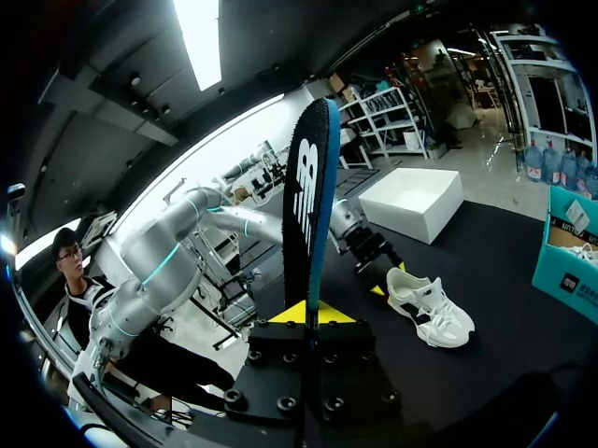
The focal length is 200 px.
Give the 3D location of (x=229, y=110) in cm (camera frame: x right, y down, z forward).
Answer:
(-197.1, -281.2, 370.6)

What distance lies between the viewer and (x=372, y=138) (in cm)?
436.8

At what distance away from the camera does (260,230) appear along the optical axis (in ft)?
1.752

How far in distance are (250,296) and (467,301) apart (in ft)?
5.979

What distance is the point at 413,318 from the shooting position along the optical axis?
1.354 feet

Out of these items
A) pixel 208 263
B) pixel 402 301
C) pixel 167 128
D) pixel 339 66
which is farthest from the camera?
pixel 339 66

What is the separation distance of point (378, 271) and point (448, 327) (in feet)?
0.837

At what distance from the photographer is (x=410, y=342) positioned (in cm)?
39.1

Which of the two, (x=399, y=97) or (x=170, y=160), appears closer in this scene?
(x=399, y=97)

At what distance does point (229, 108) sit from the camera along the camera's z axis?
145.19 inches

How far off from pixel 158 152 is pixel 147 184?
0.807m

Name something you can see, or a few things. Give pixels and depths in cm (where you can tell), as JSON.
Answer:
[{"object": "insole", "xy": [306, 214]}, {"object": "shoe", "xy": [430, 308], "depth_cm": 36.3}]

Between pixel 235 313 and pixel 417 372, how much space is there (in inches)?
74.86

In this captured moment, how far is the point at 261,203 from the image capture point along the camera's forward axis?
8.451 ft

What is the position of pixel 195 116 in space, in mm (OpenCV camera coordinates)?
(-2758, -2674, 3442)

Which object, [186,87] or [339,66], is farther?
[339,66]

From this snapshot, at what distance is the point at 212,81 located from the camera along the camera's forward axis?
155.5cm

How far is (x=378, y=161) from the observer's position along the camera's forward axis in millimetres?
4078
